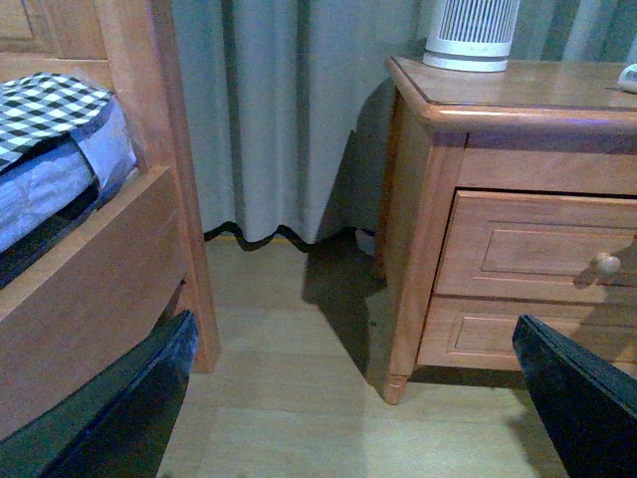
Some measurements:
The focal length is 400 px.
camera-to-pixel (287,29) minus camera-to-pixel (492,400), in cm?
Answer:
15.7
camera-to-pixel (289,407) minus camera-to-pixel (50,252), in cm?
Answer:
33.3
camera-to-pixel (244,170) minus camera-to-pixel (32,376), in cm?
Answer:
65.3
